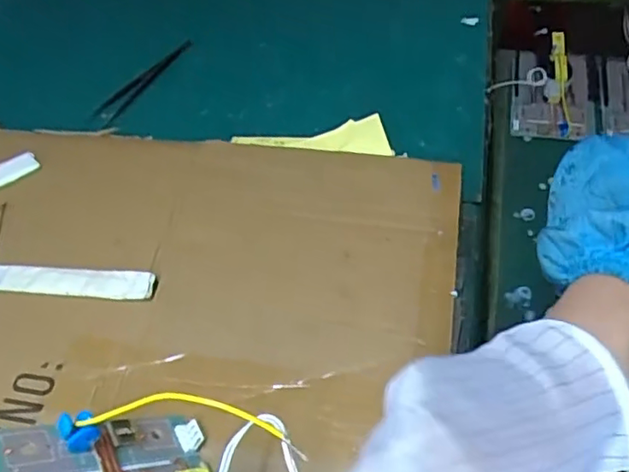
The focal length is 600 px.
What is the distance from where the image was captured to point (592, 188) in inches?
13.73

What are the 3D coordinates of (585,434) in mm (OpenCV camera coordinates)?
(116, 85, 254)

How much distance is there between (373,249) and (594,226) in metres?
0.14

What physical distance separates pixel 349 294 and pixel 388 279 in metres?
0.03

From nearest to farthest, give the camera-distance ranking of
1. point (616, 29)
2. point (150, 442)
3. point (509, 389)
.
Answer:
point (509, 389), point (150, 442), point (616, 29)

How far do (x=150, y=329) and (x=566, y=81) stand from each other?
0.69 meters

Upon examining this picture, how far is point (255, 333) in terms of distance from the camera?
0.37 meters

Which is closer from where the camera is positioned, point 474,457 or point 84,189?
point 474,457

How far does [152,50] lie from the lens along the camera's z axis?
869 millimetres

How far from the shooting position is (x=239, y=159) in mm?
459

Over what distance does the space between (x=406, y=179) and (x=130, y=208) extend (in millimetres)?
203

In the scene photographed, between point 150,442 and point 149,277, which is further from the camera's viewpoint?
point 149,277

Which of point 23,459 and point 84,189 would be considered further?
point 84,189

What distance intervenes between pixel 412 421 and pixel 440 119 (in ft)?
0.99

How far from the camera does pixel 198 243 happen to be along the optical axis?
0.41 m

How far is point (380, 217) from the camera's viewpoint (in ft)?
1.35

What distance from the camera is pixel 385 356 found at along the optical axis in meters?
0.35

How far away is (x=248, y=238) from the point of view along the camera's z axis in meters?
0.42

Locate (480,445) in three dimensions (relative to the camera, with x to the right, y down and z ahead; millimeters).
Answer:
(67, 84, 240)

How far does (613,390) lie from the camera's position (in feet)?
0.87

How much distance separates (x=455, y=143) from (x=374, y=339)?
0.19 metres

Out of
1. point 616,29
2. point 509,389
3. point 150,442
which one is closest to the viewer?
point 509,389

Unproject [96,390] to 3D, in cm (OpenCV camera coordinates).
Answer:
(-12.8, 9.1, 35.0)
